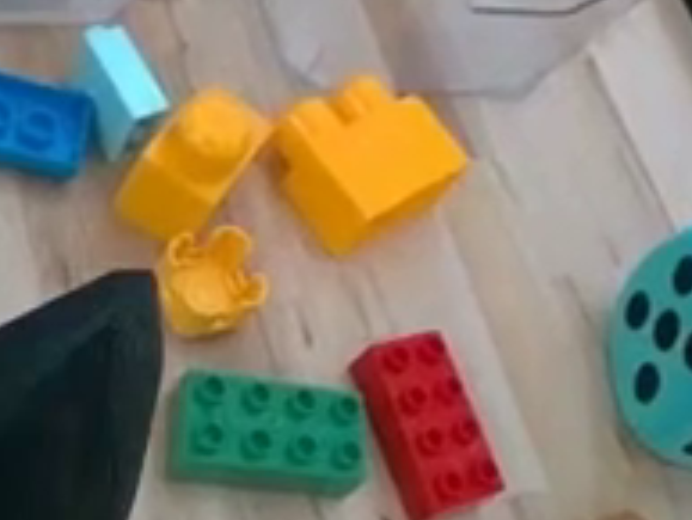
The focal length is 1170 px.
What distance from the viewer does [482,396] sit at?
18.52 inches

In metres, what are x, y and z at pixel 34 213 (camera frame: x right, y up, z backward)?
(-0.110, 0.018, -0.424)

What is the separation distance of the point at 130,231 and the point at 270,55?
0.379 feet

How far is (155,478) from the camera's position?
1.304ft

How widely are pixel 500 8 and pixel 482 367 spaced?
148 millimetres

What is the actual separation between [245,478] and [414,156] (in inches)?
5.80

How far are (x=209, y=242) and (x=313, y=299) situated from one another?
53 millimetres

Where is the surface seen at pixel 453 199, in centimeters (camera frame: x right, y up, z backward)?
(4.8, 2.8, -51.5)

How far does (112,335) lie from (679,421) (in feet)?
1.321

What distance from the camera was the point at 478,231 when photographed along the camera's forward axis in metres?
0.512

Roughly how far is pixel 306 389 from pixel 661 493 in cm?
17.0

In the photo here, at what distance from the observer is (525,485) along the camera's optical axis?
0.458 metres

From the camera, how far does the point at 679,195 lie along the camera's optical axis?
58.2cm

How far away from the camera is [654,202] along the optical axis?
1.877 ft

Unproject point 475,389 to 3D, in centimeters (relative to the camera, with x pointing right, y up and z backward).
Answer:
(5.2, -5.0, -47.1)

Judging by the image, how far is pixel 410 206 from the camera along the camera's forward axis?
18.68 inches

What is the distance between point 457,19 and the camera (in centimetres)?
48.3

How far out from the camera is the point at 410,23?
0.556 m
